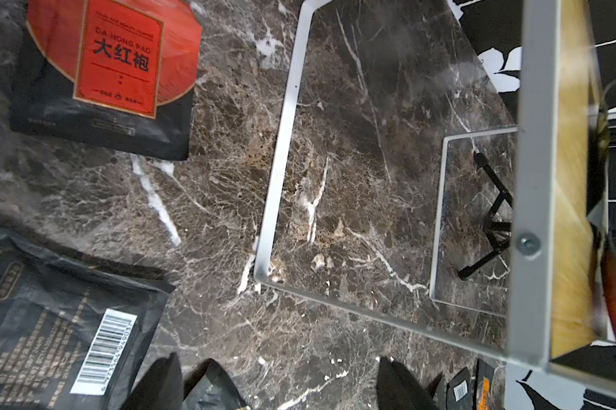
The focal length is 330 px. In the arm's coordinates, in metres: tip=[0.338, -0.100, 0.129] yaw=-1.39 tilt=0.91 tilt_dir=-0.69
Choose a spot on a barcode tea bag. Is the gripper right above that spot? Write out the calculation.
Barcode tea bag: pixel (20, 370)
Where the gripper would land: (147, 304)
Error right in the image ≈ -0.050 m
Error up in the image ≈ -0.018 m
Image right, in the arm's axes = (cos(yaw), sin(yaw)) = (cos(-1.39), sin(-1.39)) = (0.180, -0.984)
Image up, in the arm's axes = (-sin(yaw), cos(yaw)) = (0.984, 0.180)
Move = error right * image right + error up * image up = -0.050 * (0.180, -0.984) + (-0.018) * (0.984, 0.180) = (-0.027, 0.046) m
New position = tip + move = (0.338, -0.100) + (-0.027, 0.046) = (0.311, -0.054) m
Length of the move = sqrt((-0.027)^2 + 0.046^2) = 0.053 m
Lined up (within 0.02 m)? 0.053 >= 0.02, so no
